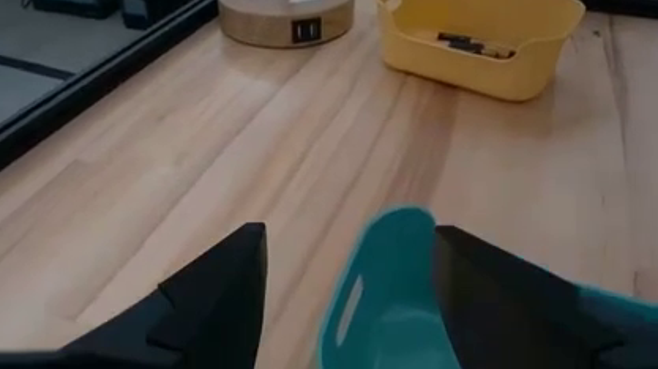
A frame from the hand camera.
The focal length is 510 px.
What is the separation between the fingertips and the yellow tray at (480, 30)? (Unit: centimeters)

41.7 centimeters

